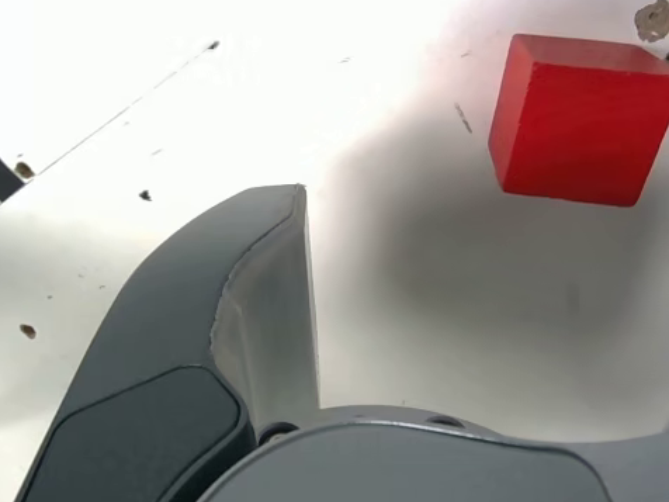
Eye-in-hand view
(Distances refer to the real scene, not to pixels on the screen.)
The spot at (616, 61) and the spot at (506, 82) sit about three centimetres from each other.
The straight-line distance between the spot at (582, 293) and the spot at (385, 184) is nine centimetres.
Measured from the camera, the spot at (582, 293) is twenty-three centimetres away.
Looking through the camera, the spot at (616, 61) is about sixteen centimetres away.
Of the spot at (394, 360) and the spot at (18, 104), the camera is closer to the spot at (18, 104).
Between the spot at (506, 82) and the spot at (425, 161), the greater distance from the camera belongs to the spot at (425, 161).
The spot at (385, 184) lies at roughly twenty-two centimetres from the camera.
